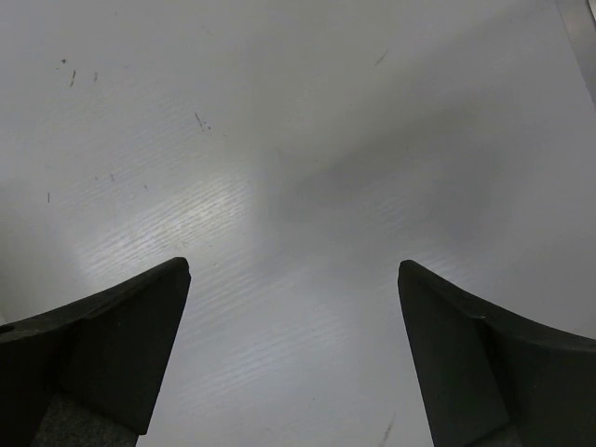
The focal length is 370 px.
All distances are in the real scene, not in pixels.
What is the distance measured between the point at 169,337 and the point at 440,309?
0.093m

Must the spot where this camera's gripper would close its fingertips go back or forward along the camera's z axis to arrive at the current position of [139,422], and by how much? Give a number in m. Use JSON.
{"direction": "back", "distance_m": 0.041}

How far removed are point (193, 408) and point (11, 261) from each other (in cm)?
16.5

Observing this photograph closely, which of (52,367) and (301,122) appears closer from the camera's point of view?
(52,367)

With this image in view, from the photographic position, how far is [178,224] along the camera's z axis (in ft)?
0.809

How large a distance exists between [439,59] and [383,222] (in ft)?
0.359

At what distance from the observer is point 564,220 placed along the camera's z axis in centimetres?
24.5

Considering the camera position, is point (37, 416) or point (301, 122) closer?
point (37, 416)

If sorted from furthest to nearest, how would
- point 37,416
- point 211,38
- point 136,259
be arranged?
point 136,259 → point 211,38 → point 37,416

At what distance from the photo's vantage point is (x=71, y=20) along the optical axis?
226 millimetres

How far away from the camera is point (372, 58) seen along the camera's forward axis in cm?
23.0

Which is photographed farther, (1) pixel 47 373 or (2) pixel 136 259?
(2) pixel 136 259

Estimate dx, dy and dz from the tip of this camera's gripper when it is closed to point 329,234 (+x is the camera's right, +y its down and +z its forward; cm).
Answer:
(2.1, -1.0, 9.8)

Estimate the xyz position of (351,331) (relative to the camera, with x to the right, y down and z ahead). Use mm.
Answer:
(32, 78, 258)

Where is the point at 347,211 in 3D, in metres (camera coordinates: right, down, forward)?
(0.028, -0.006, 0.245)

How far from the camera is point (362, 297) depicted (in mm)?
254

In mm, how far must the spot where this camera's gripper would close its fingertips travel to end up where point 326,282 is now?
108

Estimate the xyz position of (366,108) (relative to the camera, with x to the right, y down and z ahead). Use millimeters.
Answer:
(39, -72, 234)

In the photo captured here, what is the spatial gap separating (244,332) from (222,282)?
0.040 meters

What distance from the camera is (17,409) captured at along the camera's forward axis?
64mm

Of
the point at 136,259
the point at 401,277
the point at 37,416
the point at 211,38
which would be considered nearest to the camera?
the point at 37,416

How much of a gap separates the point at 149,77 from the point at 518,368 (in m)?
0.246

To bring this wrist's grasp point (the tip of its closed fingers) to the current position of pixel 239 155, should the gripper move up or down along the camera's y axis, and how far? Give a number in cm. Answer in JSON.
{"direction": "up", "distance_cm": 6.2}

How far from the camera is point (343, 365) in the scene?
262 mm

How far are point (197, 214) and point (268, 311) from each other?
0.271 feet

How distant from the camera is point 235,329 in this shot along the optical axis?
258 millimetres

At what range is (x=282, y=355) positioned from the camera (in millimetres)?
261
